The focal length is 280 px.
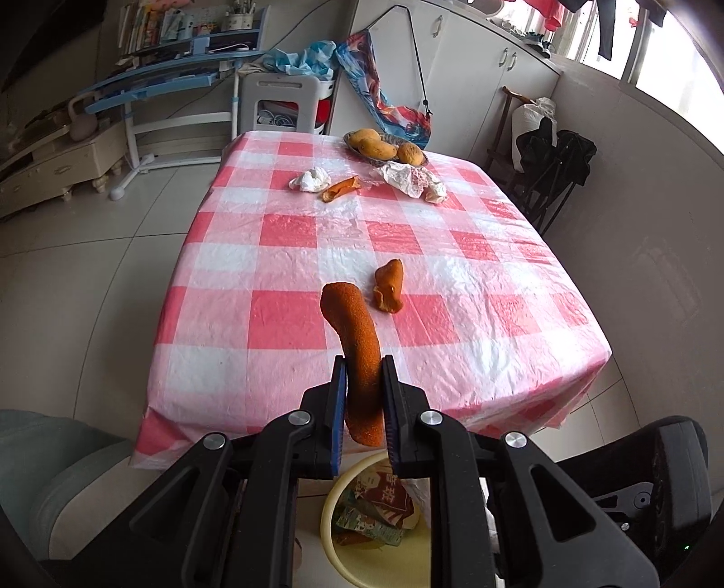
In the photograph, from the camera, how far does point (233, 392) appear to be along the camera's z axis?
154mm

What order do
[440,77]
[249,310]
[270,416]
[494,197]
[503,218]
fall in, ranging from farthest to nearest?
[440,77] → [494,197] → [503,218] → [249,310] → [270,416]

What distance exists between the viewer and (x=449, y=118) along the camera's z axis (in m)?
1.16

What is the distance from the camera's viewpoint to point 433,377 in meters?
0.19

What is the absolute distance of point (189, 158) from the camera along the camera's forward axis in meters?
1.12

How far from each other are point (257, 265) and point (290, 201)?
0.363 ft

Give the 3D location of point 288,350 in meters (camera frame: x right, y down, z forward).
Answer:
(-0.050, 0.039, 0.184)

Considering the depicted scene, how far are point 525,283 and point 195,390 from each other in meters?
0.35

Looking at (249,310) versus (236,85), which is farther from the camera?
(236,85)

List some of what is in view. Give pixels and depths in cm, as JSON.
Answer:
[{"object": "larger crumpled paper", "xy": [412, 179], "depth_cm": 35.1}, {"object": "curled peel", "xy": [340, 187], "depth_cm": 32.4}, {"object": "small tissue wad", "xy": [311, 178], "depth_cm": 31.6}]

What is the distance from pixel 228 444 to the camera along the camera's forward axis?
0.06 m

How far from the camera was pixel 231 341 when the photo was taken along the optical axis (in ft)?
0.58

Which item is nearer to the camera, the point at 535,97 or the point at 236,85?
the point at 236,85

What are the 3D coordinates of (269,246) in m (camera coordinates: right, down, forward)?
(-0.084, -0.044, 0.248)

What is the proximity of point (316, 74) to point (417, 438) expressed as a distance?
4.026ft

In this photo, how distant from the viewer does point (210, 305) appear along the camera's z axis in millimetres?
191

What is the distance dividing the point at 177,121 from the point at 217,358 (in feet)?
4.45

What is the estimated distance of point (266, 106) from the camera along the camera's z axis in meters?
0.97
